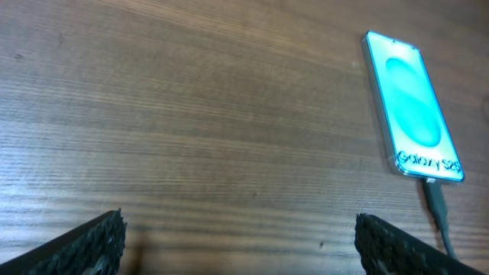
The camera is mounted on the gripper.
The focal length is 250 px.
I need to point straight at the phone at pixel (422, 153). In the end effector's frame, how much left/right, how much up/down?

Right by 14.1cm; down by 2.4cm.

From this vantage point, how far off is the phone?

19.4cm.

